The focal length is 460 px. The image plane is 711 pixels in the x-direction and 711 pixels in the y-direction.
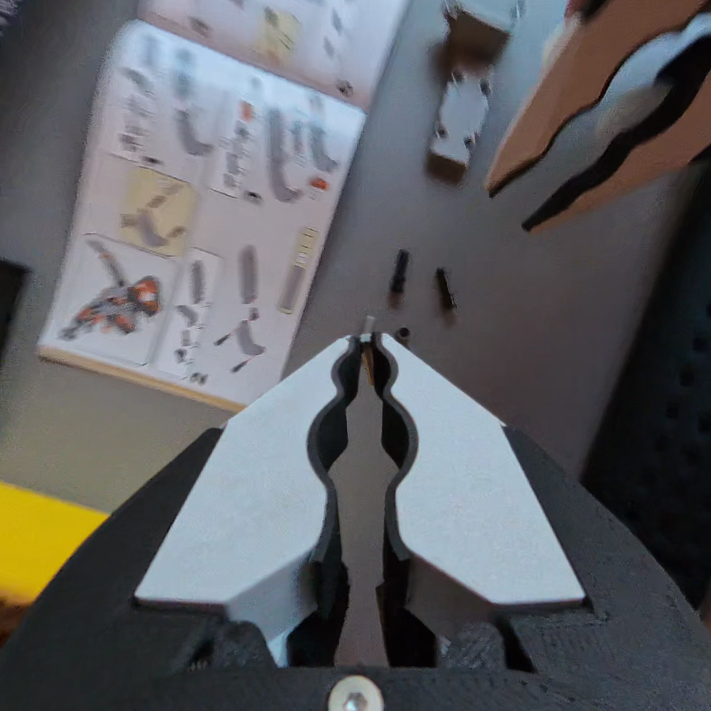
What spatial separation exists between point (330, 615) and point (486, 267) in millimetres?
224

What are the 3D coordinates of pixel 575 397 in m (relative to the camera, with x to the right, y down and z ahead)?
(0.137, 0.028, 0.282)

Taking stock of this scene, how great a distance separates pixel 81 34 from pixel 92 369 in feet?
0.57

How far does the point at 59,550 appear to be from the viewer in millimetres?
196

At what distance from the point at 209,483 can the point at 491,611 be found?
5.1 cm

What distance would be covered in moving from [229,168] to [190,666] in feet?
0.79

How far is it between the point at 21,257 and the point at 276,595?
0.860 feet

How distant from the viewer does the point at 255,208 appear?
0.26 m

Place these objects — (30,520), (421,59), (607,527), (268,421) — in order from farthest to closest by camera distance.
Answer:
(421,59) → (30,520) → (268,421) → (607,527)

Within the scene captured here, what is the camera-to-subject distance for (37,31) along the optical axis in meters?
0.26

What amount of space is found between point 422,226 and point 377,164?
0.140 feet

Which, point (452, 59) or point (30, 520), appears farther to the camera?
point (452, 59)

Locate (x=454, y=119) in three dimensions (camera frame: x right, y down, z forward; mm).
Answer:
(57, -132, 270)

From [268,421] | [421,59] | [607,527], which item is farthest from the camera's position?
[421,59]

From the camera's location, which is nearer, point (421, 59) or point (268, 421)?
point (268, 421)

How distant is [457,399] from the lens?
0.10 m

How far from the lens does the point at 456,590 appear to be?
0.06 m

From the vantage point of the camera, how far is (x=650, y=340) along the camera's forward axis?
0.28 metres

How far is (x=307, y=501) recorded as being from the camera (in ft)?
0.26

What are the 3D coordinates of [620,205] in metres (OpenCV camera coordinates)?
(0.163, -0.090, 0.286)

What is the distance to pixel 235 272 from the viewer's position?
259 millimetres

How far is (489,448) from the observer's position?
0.09 meters
